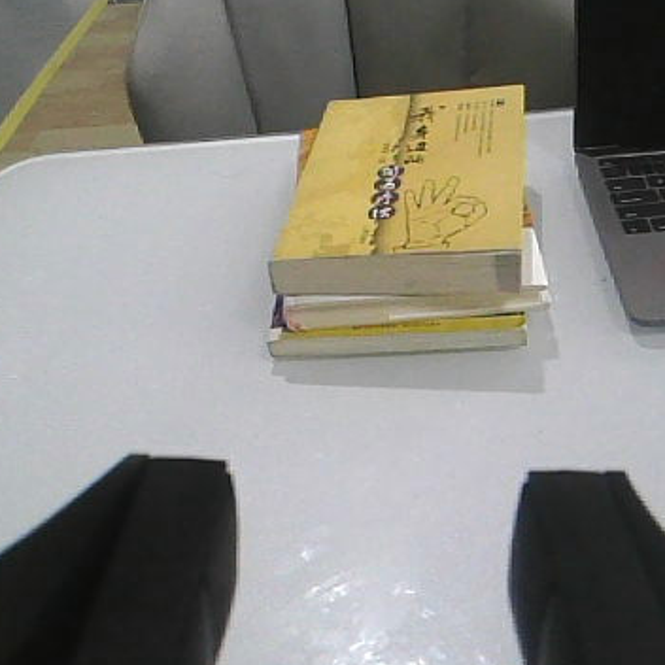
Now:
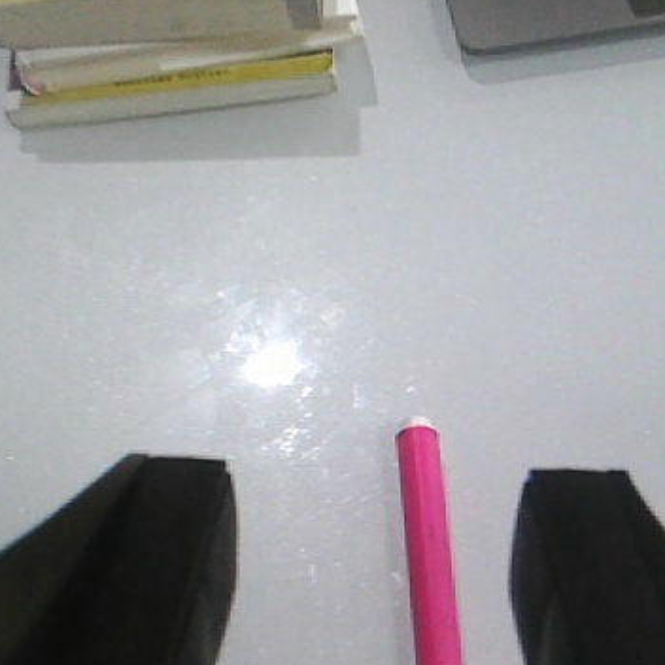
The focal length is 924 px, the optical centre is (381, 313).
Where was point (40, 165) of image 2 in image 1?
[286, 383]
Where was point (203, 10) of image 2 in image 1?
[430, 272]
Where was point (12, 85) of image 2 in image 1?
[274, 324]
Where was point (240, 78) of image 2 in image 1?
[450, 328]
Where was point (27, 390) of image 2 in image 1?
[262, 546]
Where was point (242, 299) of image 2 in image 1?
[442, 492]
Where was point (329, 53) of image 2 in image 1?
[522, 315]
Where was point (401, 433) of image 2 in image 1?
hidden
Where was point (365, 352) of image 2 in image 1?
hidden
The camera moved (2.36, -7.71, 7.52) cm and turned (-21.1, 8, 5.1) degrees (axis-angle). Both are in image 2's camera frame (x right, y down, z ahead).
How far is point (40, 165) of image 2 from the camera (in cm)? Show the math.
In image 1: (286, 383)
Lens distortion: small
With the camera's turn undone = (286, 383) rotated by (21.1, -8, -5.1) degrees = (136, 47)
Shift in y = 47 - 165 = -118 px
Pixels from centre = 47 - 313 = -266 px
Depth = (focal length × move down - pixels from centre × move ahead) / shift = (924 × (-7.71) - (-266) × 7.52) / (-118) = (-7124.04 - (-2000.32)) / (-118) = -5123.72 / (-118) = 43.4 cm
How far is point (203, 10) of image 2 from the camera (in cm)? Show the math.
In image 1: (430, 272)
Lens distortion: small
With the camera's turn undone = (430, 272) rotated by (21.1, -8, -5.1) degrees = (277, -91)
Shift in y = -91 - 10 = -101 px
Pixels from centre = -91 - 313 = -404 px
Depth = (focal length × move down - pixels from centre × move ahead) / shift = (924 × (-7.71) - (-404) × 7.52) / (-101) = (-7124.04 - (-3038.08)) / (-101) = -4085.96 / (-101) = 40.5 cm
